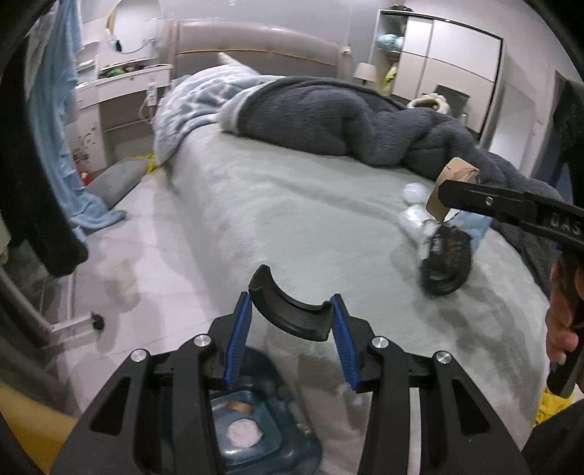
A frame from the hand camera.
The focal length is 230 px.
> The surface at <130, 376> and the surface at <260, 402>: distance? Answer in cm.
50.7 centimetres
> How far away from the viewer does the surface at <249, 391> sit? Answer in cm.
43.9 centimetres
> Roughly how far is the surface at <172, 229> from the surface at <474, 311> in the actual scene? Answer in cm.
96.3 centimetres
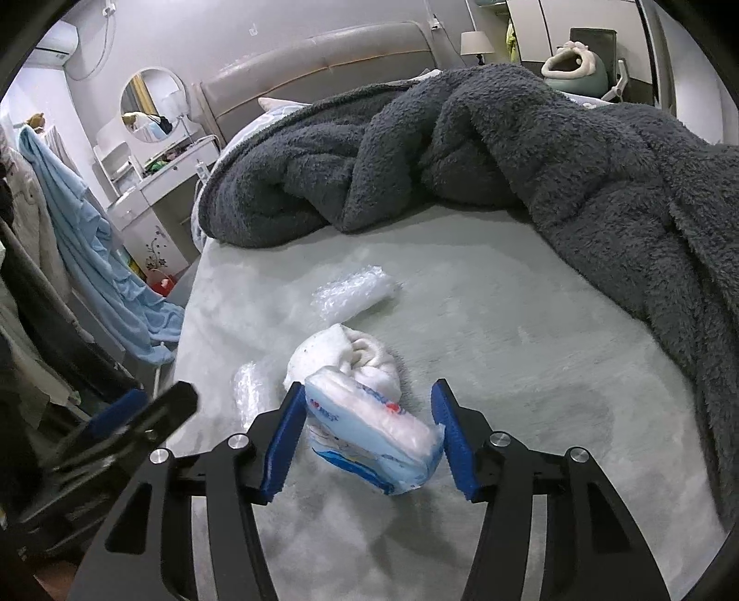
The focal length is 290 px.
> The surface at <569, 286> and the surface at <268, 327>: distance? Answer in cm.
27.3 centimetres
> How far away from the viewer does the surface at <583, 353> sit? Answer in cm.
14.9 centimetres
> Roughly how far is the surface at <158, 286> from the surface at <500, 282> in the actual scene? Answer in cm.
170.1 centimetres
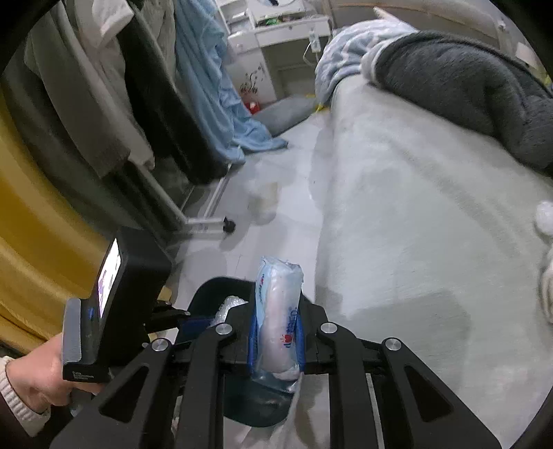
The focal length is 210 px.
> The surface at <384, 335> and the surface at <310, 89>: distance? Answer in cm.
180.7 centimetres
> How far away from the viewer does the surface at <277, 149> sit? Answer in cm.
106.4 centimetres
> Roughly how far is the surface at <362, 192> from the surface at <238, 73> in the actual scene? Answer in cm.
150.6 centimetres
